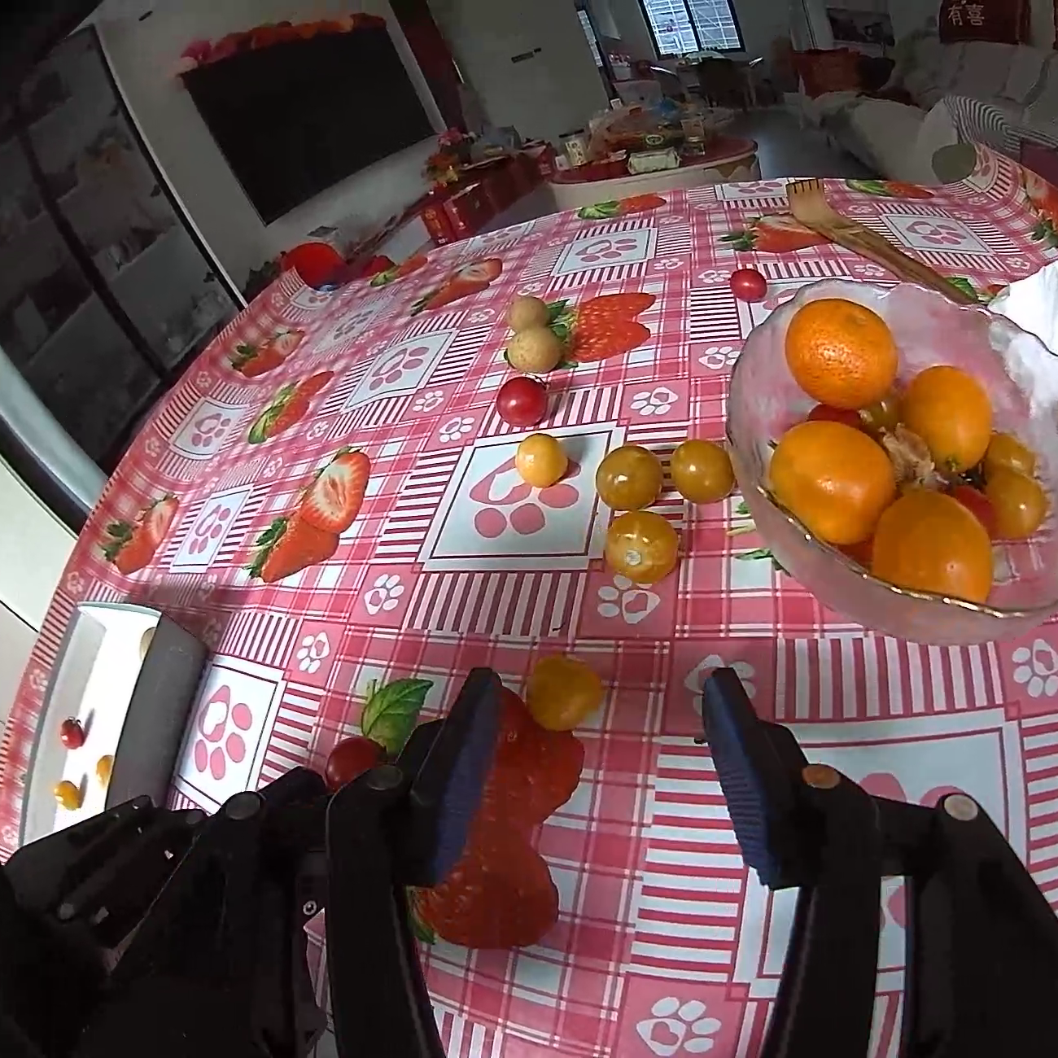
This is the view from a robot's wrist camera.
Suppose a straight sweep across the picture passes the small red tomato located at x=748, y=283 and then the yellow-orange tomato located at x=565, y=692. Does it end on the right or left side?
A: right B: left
B
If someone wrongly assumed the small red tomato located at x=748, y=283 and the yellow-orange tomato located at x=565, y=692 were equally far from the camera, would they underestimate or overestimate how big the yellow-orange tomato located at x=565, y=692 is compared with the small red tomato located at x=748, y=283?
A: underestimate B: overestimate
B
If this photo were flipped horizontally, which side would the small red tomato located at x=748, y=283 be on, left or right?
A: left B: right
A
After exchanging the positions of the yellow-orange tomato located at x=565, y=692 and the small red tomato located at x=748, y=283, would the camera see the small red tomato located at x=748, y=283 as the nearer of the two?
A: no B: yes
B
